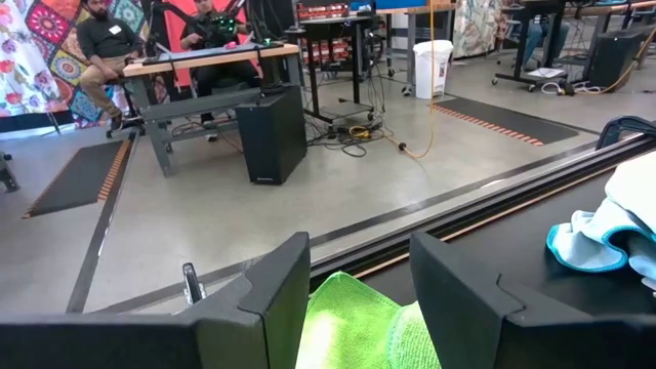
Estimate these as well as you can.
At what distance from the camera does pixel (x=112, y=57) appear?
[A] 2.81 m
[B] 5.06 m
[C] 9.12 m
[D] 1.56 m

[A] 2.81 m

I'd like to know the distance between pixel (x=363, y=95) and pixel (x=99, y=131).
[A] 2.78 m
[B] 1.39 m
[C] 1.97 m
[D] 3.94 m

[A] 2.78 m

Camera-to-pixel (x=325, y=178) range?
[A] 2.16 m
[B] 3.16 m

[A] 2.16 m

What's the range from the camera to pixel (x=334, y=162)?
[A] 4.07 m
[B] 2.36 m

[B] 2.36 m

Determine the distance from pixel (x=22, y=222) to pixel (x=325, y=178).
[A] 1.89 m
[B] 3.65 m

[A] 1.89 m

